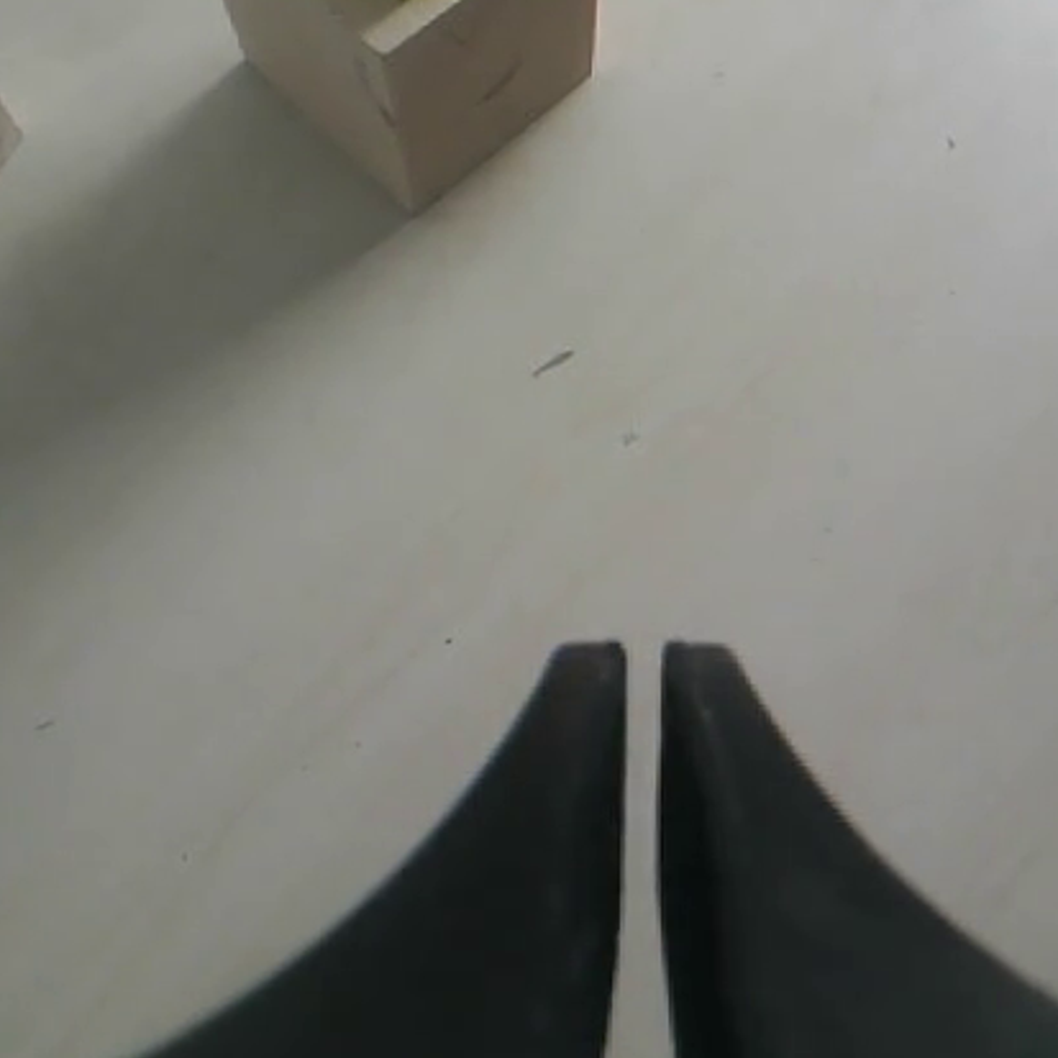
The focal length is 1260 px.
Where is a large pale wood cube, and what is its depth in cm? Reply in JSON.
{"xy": [423, 85], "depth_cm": 33.6}
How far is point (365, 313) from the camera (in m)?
0.373
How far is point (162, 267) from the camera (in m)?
0.374
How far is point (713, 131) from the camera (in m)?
0.405
